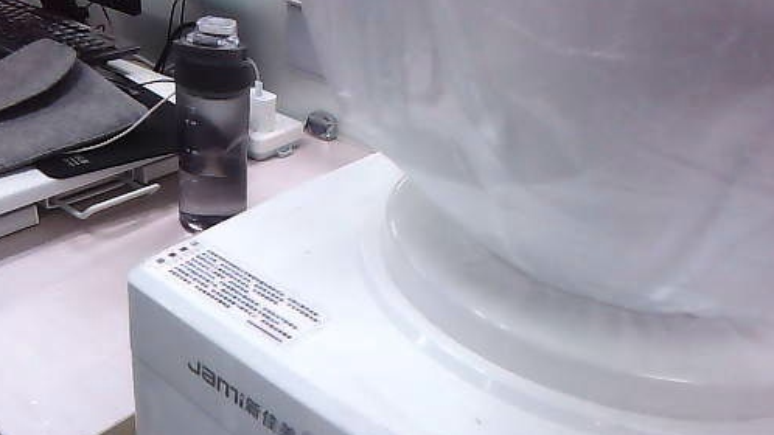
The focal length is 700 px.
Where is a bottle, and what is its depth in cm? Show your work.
Location: (215, 73)
Edge pixels: (180, 124), (248, 122)
Span in pixels = √((248 − 180)² + (124 − 122)²) = 68 px
Physical span ≈ 6.5 cm
Distance from the camera = focal length × physical span ÷ span in pixels = 700 × 6.5 ÷ 68 = 66.9 cm
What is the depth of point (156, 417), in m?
0.328
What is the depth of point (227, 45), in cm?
63.0
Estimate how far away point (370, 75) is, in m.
0.236
